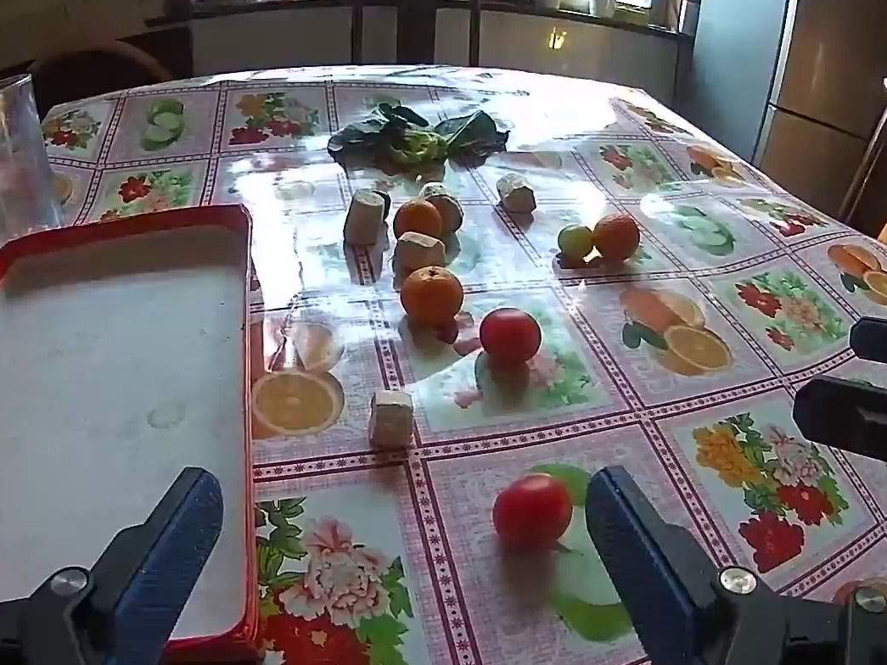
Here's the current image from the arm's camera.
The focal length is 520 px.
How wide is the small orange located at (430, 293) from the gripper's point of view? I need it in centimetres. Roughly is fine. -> 4 centimetres.
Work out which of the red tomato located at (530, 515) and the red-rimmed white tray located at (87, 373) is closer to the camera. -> The red tomato.
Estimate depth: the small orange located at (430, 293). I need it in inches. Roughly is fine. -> 11 inches.
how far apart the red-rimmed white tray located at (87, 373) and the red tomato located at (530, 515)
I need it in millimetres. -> 244 millimetres.
